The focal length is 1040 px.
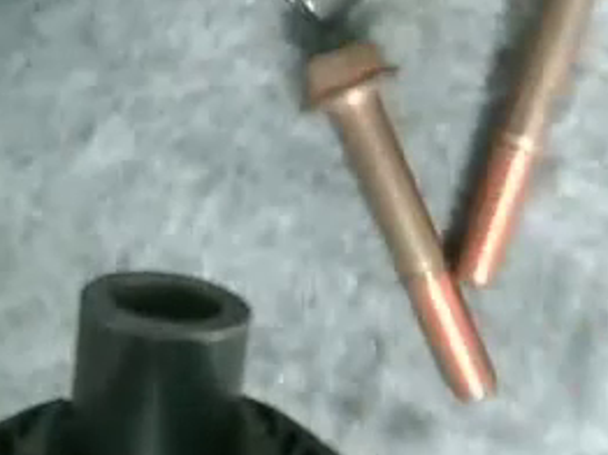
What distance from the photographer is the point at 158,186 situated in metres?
0.21

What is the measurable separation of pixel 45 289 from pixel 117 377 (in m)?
0.11

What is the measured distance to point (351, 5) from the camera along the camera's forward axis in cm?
20.3

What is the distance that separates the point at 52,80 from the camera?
212 mm

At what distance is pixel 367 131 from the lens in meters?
0.20

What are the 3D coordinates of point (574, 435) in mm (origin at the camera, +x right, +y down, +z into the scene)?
(54, 42, 218)

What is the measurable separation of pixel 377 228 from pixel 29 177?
0.07 metres

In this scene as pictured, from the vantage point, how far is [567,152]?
0.21 meters

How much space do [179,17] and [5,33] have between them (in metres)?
0.04

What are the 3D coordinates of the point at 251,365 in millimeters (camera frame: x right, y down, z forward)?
(-11, 29, 216)

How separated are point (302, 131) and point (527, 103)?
1.71 inches

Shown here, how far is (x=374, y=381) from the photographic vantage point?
8.53 inches

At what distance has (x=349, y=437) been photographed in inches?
8.56

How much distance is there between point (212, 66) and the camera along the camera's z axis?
0.21m

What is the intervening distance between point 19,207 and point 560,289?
0.11 metres

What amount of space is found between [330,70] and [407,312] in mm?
52

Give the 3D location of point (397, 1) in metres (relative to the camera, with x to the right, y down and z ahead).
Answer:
(0.018, -0.045, 0.211)

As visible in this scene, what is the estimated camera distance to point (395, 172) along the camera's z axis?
0.671 ft
